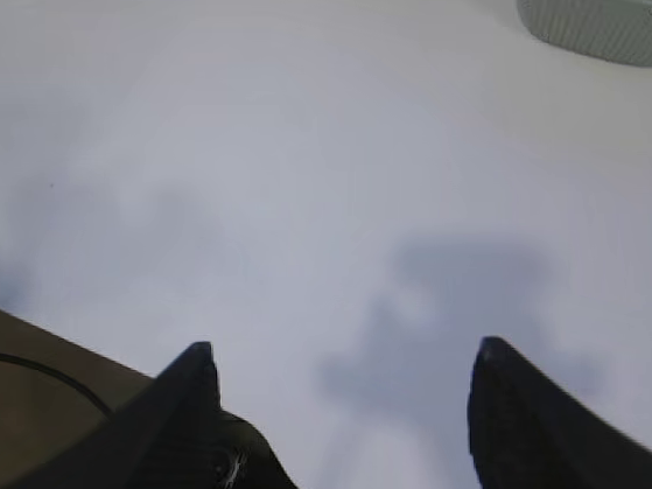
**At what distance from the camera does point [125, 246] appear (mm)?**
426 mm.

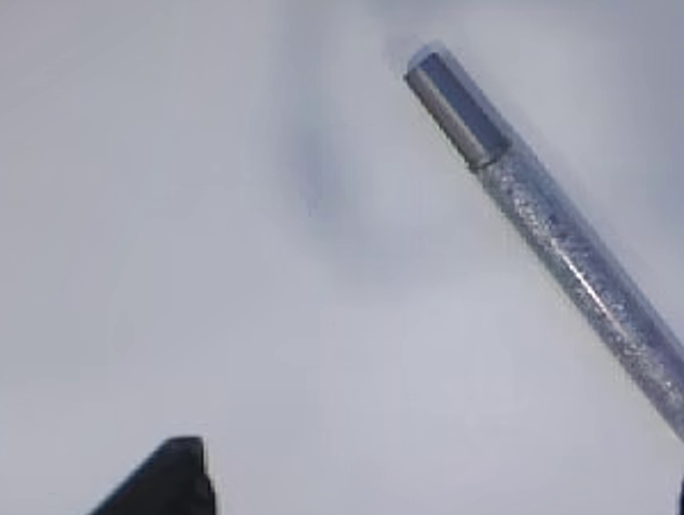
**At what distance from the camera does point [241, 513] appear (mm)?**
338 mm.

